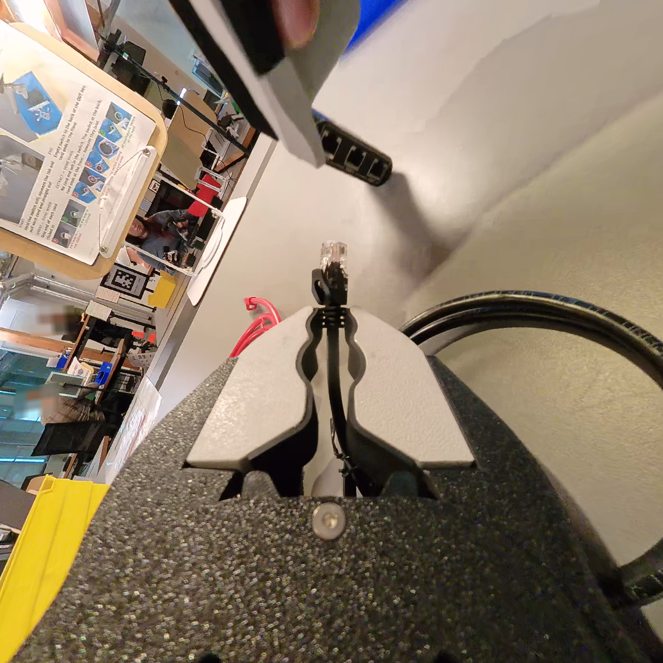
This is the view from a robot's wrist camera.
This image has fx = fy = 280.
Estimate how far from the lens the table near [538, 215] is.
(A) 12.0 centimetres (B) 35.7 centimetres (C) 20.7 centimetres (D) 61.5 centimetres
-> A
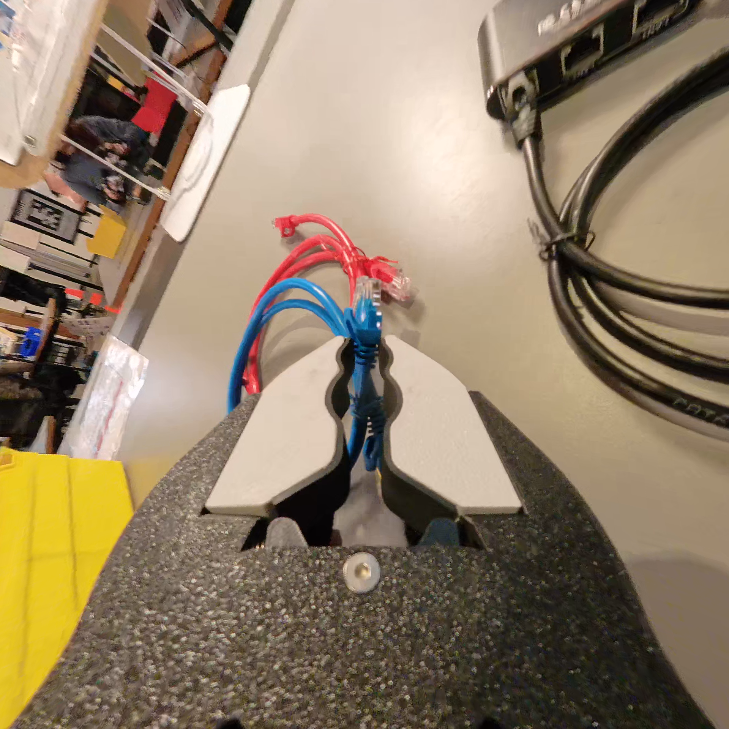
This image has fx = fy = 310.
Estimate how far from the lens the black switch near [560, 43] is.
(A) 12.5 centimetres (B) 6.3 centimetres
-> A
